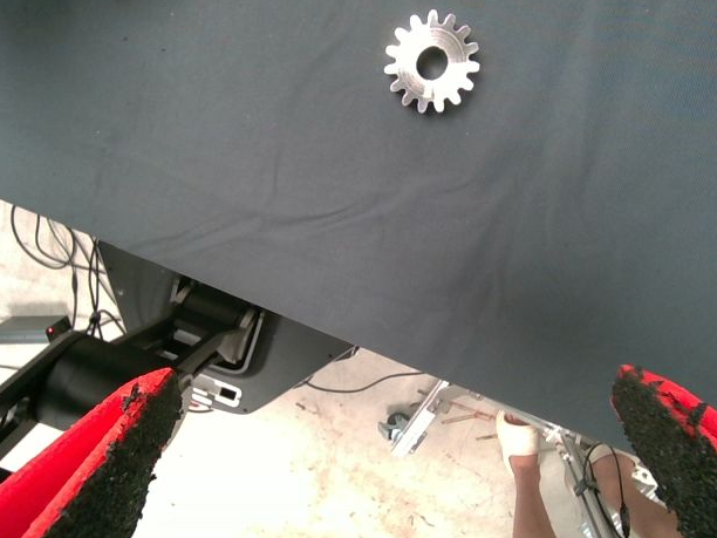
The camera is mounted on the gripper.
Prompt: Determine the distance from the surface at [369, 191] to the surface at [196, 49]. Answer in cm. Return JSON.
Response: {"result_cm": 14.1}

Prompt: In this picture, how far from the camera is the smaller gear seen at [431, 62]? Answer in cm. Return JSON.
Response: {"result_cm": 26.1}

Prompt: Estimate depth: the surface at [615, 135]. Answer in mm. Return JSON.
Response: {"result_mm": 265}

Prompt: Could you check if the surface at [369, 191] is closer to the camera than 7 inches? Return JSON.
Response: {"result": false}

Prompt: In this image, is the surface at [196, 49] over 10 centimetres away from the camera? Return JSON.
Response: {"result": true}

